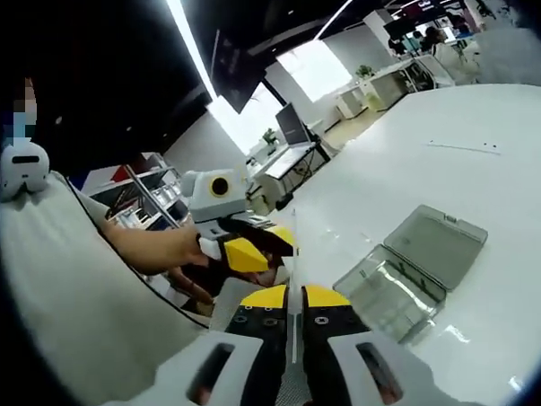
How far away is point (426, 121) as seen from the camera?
1.627 feet

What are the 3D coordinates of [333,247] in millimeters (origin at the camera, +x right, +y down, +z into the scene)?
(153, 110, 437)

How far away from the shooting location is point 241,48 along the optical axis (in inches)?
23.89

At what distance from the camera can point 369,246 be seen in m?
0.35

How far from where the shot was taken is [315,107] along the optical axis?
14.580 ft

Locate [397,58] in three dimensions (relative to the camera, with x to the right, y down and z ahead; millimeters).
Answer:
(2868, -3413, 2668)

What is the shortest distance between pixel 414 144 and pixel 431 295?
51.3 cm

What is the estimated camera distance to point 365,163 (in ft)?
2.07

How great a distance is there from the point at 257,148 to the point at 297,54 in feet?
11.47

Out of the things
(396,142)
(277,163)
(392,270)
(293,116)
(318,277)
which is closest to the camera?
(392,270)

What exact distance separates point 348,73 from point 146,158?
5.38m

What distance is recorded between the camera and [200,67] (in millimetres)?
2131

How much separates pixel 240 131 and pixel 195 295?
4095mm

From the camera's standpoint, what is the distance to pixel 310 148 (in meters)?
0.90

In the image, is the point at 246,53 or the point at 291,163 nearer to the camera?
the point at 246,53

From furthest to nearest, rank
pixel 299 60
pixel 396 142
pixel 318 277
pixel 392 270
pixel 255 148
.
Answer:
1. pixel 299 60
2. pixel 255 148
3. pixel 396 142
4. pixel 318 277
5. pixel 392 270

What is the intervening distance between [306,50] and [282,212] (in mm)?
5372

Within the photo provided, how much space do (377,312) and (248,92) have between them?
3.400 ft

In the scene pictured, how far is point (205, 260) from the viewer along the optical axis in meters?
0.27

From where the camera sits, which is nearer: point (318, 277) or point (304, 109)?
point (318, 277)

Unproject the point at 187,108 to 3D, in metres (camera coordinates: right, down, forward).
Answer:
(-1.969, -2.172, 3.703)

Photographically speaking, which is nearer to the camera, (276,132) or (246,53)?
(246,53)

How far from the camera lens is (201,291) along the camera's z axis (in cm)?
94.8
